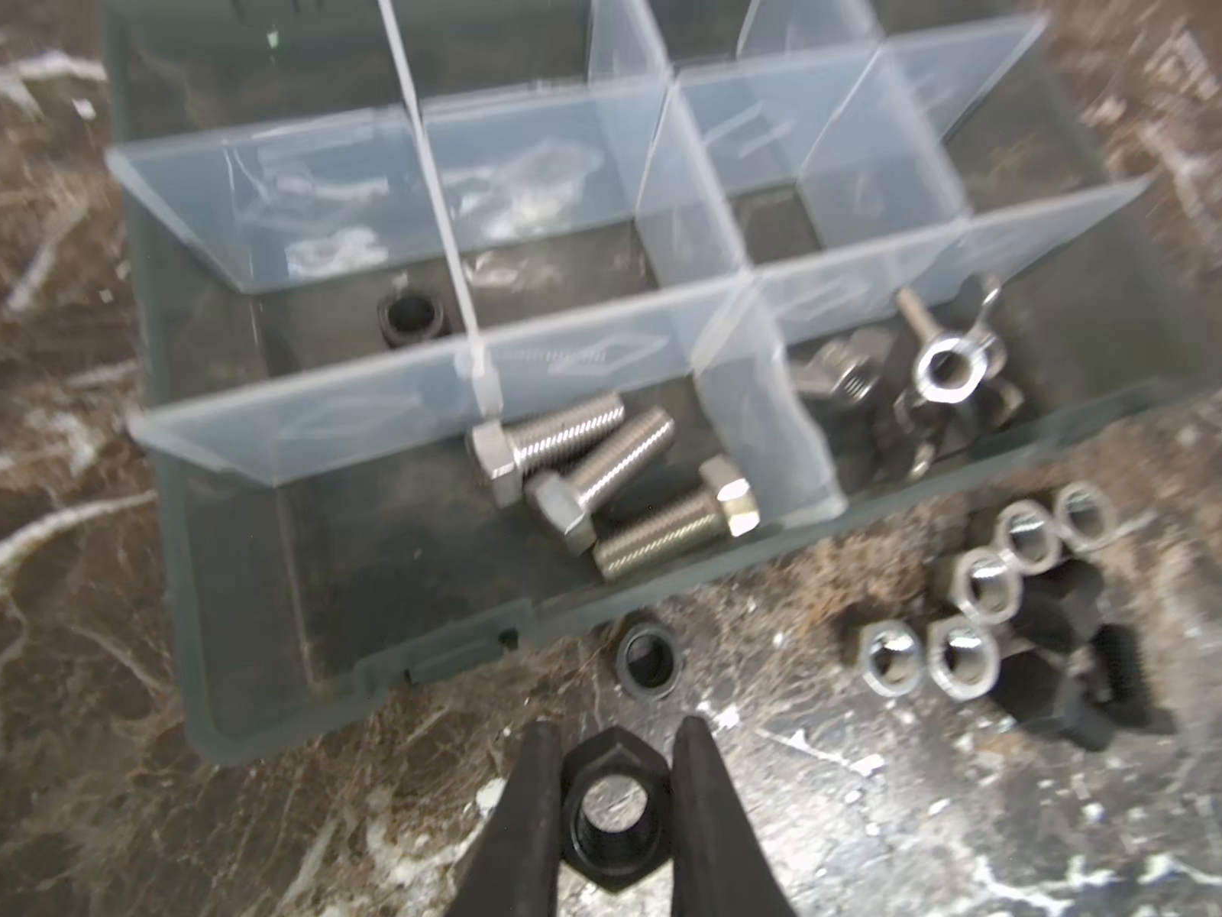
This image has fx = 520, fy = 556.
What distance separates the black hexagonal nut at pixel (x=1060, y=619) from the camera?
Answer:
16.8 cm
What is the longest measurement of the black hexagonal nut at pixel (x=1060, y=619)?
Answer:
3.2 cm
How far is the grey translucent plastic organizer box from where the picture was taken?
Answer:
16.8 cm
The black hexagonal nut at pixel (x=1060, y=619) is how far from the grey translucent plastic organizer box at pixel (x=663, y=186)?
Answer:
18.5 cm
